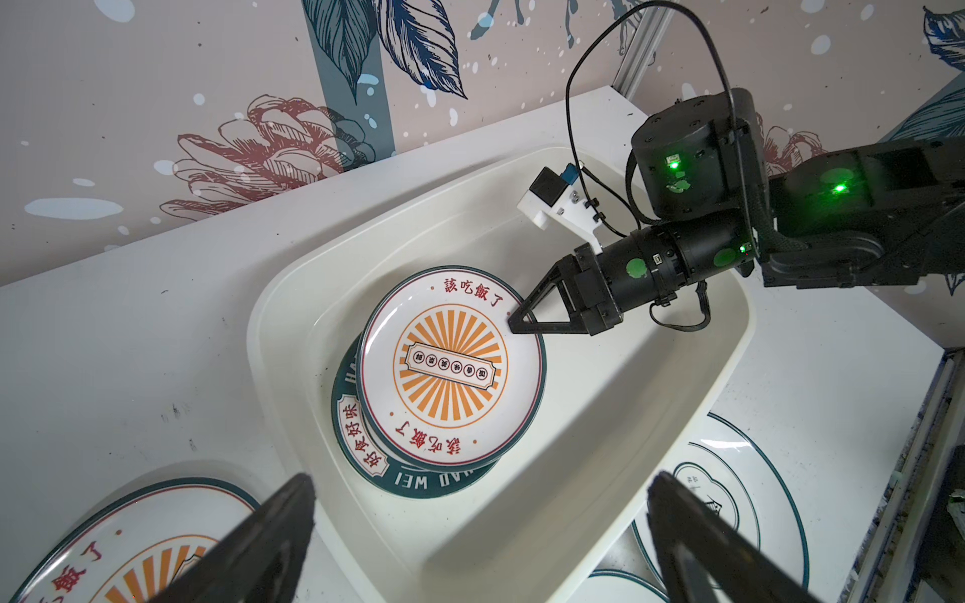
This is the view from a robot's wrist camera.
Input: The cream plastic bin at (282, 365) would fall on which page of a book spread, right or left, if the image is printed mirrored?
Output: right
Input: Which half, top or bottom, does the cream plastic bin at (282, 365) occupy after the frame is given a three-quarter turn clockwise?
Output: bottom
